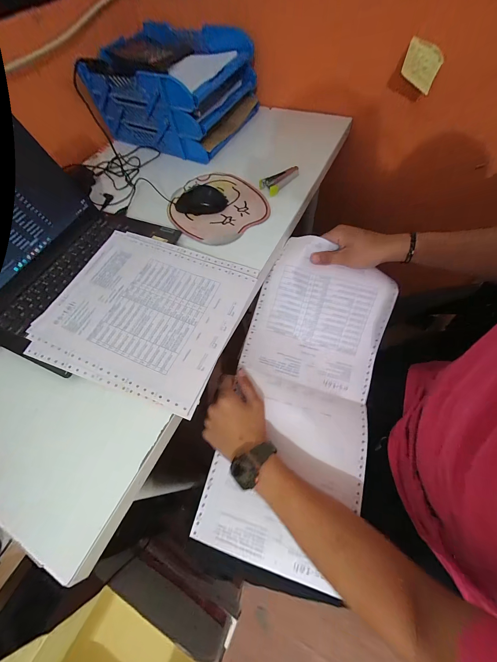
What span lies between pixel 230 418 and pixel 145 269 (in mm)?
293

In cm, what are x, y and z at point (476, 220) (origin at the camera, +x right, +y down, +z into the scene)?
(62.5, -30.1, 69.7)

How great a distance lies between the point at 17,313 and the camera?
42.5cm

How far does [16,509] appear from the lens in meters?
0.30

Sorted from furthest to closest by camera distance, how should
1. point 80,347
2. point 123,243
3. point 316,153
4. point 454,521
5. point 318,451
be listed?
point 316,153 > point 123,243 > point 318,451 > point 80,347 > point 454,521

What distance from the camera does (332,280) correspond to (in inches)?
18.60

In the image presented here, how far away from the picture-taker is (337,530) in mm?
316

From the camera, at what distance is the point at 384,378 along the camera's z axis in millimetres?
571

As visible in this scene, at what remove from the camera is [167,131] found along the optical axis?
594 millimetres

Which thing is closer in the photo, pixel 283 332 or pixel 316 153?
pixel 283 332

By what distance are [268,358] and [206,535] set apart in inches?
11.62

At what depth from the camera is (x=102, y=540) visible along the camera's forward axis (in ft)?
1.00

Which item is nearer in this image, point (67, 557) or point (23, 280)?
point (67, 557)

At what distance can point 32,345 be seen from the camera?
38.4 centimetres

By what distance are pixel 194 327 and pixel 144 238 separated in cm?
22.6

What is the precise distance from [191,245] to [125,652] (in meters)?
0.84

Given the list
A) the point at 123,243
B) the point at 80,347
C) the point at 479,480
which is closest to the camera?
the point at 479,480

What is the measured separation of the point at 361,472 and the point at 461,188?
0.72 metres

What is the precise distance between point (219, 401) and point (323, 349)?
22.3cm

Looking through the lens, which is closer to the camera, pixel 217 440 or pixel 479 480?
pixel 479 480

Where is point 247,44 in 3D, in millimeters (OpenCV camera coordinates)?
(-2, -673, 597)

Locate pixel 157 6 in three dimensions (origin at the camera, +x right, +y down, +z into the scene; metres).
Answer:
(-0.250, -0.887, 0.697)

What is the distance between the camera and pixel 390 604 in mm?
275
